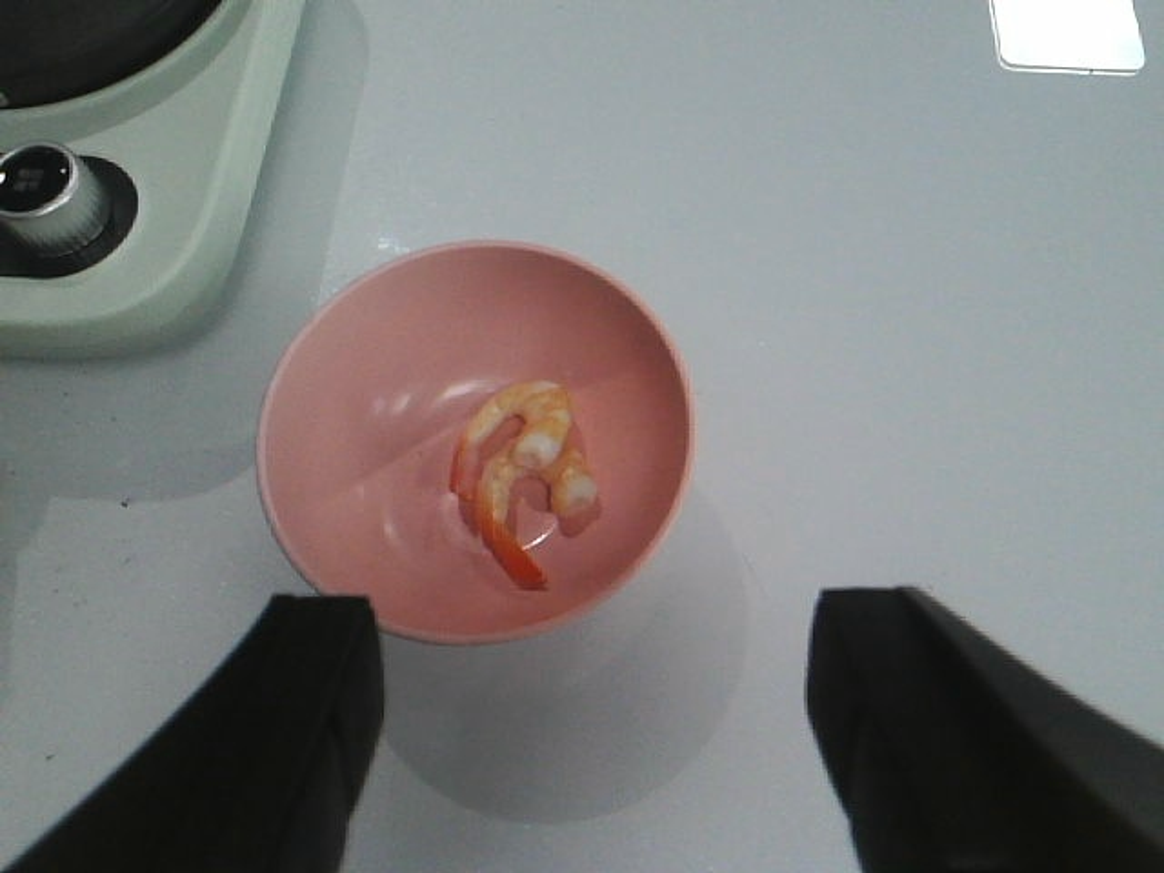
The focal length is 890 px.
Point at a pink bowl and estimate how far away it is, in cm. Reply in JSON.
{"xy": [373, 391], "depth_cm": 31.8}
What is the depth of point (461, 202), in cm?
39.3
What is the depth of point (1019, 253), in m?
0.38
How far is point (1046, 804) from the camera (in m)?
0.07
